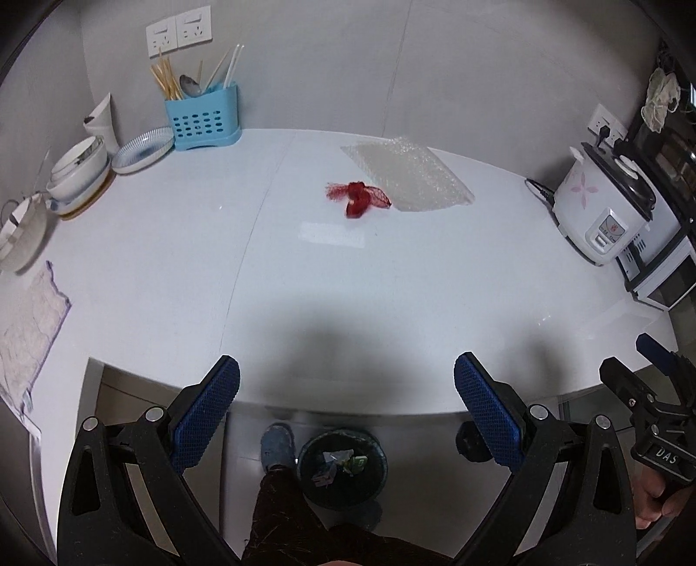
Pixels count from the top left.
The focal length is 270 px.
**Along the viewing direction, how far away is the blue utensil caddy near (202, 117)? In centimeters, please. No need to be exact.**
Maybe 40 cm.

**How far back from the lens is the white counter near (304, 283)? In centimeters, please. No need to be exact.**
I'd say 31 cm.

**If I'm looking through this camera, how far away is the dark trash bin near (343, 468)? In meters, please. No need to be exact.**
0.81 m, roughly.

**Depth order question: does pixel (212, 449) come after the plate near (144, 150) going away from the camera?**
Yes

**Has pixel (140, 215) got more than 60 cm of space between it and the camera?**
No

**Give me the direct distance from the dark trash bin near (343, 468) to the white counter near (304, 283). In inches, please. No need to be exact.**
Around 33 in, point to point.

